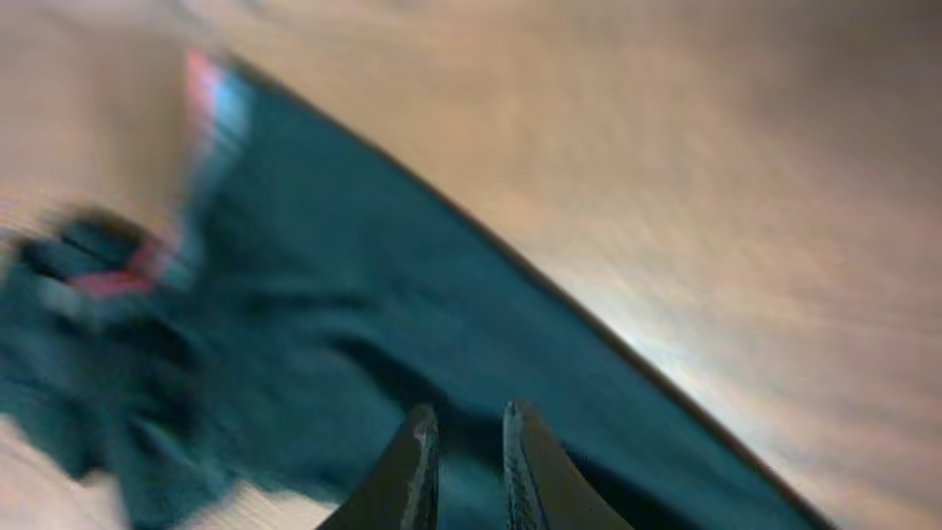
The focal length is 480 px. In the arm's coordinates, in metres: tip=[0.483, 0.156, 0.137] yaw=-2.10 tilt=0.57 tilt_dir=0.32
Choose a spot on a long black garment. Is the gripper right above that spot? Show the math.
Long black garment: pixel (358, 311)
Spot straight below the gripper: (603, 319)
Offset right in the picture ≈ -0.145 m
Offset up in the picture ≈ -0.007 m
Picture right, in the arm's axes = (cos(yaw), sin(yaw)) = (cos(-2.10), sin(-2.10)) = (-0.505, -0.863)
Picture up, in the arm's axes = (-sin(yaw), cos(yaw)) = (0.863, -0.505)
Move = offset right × picture right + offset up × picture up = -0.145 × (-0.505, -0.863) + (-0.007) × (0.863, -0.505) = (0.067, 0.129) m
New position = tip + move = (0.483, 0.156) + (0.067, 0.129) = (0.550, 0.285) m
Length of the move = √(0.067² + 0.129²) = 0.145 m
Lined up (within 0.02 m)? 0.145 ≥ 0.02, so no
